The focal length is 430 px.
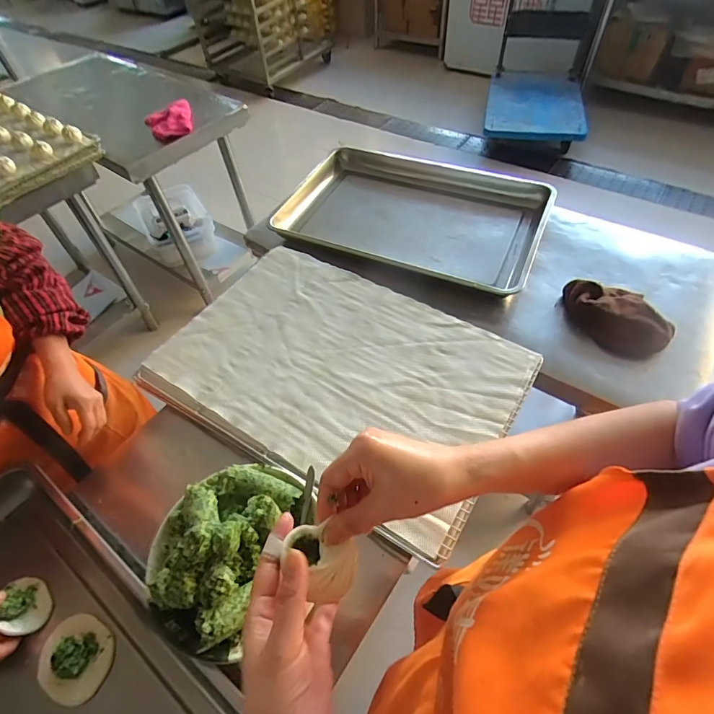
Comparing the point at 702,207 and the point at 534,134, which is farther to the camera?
the point at 534,134

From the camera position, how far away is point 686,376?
735mm

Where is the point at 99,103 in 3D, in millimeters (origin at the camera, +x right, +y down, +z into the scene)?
(-838, -824, 1390)

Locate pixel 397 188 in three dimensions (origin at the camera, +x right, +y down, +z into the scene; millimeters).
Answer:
(103, -426, 1082)

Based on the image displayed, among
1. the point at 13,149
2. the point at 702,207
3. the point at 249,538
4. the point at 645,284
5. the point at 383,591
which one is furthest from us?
the point at 702,207

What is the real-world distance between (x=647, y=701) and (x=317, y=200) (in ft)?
3.443

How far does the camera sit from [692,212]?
6.575 ft

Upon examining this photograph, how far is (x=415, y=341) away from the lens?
0.756 meters

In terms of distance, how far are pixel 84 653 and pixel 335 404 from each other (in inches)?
17.19

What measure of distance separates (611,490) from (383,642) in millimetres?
1102

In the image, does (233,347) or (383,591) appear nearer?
(383,591)

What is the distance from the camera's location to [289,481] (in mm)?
575

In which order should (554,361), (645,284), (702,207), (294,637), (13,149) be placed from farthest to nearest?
(702,207), (13,149), (645,284), (554,361), (294,637)

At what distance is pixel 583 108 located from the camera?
84.66 inches

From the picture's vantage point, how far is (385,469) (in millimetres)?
315

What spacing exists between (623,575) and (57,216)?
1.957 m

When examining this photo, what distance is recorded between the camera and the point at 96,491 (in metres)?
0.739

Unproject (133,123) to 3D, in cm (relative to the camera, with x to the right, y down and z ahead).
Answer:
(-76.6, -80.1, 146.8)

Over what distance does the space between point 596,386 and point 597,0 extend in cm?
197.4

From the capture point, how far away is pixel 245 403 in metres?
0.699

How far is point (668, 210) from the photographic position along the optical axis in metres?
2.037

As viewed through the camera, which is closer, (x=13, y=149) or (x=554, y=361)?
(x=554, y=361)

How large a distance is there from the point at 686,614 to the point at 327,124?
2.806m
